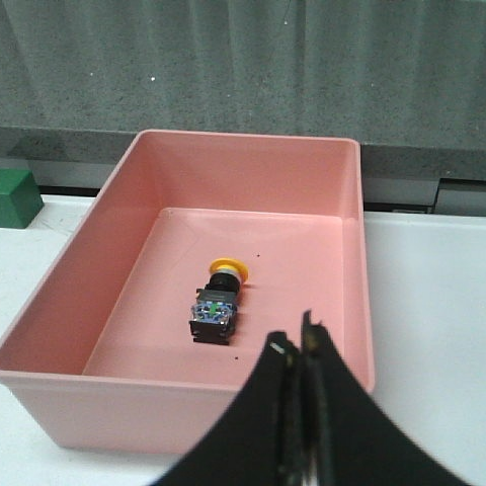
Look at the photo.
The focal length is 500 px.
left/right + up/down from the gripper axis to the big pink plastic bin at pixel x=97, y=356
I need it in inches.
Left: 6.7 in / down: 7.1 in.
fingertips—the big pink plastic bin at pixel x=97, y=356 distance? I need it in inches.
About 14.3 in.
